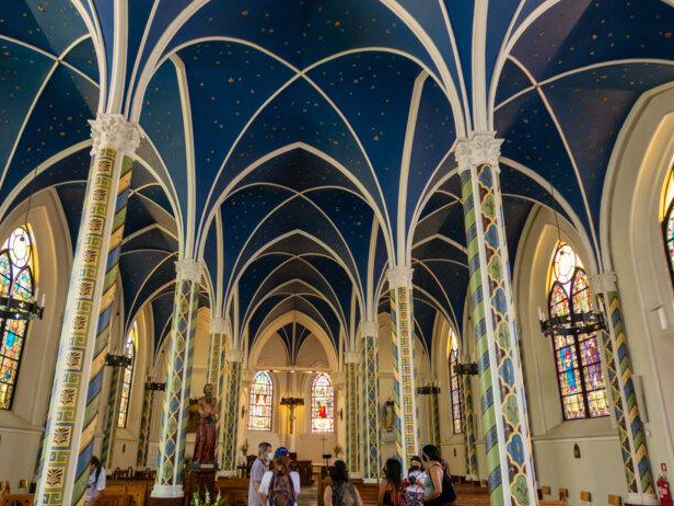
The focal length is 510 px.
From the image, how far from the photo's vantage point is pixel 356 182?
1208cm

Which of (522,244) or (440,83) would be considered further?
(522,244)

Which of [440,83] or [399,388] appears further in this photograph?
[399,388]

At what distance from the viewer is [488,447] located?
5.98 m

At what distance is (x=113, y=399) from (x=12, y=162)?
9418mm

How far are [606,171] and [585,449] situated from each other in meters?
6.30

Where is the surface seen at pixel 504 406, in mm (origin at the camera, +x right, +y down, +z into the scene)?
(1907, 1775, 5835)

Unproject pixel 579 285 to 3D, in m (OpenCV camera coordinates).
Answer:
(5.93, 0.85, 12.93)

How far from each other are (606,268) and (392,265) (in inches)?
176

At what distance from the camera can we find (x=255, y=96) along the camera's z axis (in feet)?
34.6

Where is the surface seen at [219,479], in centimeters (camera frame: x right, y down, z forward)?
(-334, 642, 1381)

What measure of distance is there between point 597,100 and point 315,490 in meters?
18.7

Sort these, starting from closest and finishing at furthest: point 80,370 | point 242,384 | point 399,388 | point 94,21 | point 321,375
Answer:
point 80,370
point 94,21
point 399,388
point 242,384
point 321,375

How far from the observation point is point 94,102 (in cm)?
976

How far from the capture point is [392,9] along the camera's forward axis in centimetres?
814

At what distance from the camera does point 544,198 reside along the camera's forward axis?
12137mm

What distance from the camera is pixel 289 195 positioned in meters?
14.6

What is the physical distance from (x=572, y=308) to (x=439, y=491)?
8.70 metres

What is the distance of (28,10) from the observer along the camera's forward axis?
26.8ft

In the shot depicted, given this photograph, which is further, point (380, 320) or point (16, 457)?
point (380, 320)

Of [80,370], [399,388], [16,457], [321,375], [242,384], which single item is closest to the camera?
[80,370]

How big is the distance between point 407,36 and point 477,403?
12.7 metres

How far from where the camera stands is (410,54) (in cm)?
851
